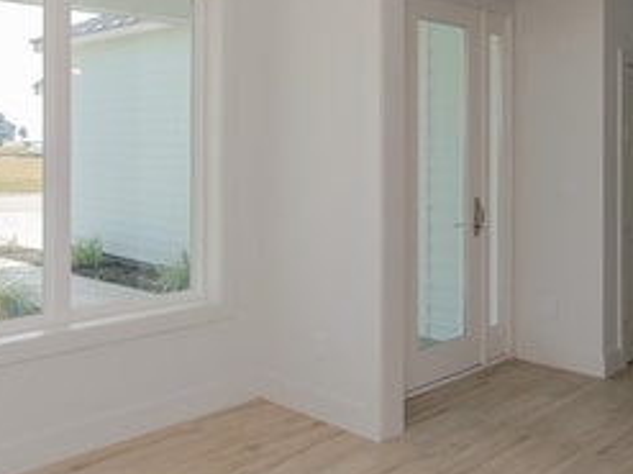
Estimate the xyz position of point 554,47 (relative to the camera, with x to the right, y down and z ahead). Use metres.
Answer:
(1.64, -1.32, 5.24)

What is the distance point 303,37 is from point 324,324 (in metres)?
1.64

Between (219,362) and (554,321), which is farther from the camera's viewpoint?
(554,321)

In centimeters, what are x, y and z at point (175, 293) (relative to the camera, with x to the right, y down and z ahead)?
(-82, 31, 441)

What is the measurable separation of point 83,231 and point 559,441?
2.70m

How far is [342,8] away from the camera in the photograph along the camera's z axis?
406cm

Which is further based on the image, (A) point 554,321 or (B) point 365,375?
(A) point 554,321

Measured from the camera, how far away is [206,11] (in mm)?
4339

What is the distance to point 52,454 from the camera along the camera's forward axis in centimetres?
372

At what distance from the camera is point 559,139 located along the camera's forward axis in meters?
5.27

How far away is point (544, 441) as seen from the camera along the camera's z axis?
4132 millimetres

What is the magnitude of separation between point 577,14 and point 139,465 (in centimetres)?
394

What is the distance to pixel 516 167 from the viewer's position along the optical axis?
551cm

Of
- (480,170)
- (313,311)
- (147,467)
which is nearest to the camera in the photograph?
(147,467)

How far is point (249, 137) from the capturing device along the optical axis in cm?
452

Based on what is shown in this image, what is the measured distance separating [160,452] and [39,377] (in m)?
0.71

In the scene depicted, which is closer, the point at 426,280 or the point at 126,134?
the point at 126,134

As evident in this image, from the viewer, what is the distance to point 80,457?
3799 millimetres

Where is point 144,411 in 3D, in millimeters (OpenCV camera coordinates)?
(-919, 905, 4110)

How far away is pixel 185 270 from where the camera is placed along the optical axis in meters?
4.47

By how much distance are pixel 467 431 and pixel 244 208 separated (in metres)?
1.74

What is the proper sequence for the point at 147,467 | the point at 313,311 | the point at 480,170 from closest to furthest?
the point at 147,467, the point at 313,311, the point at 480,170

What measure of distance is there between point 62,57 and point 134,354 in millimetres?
1598
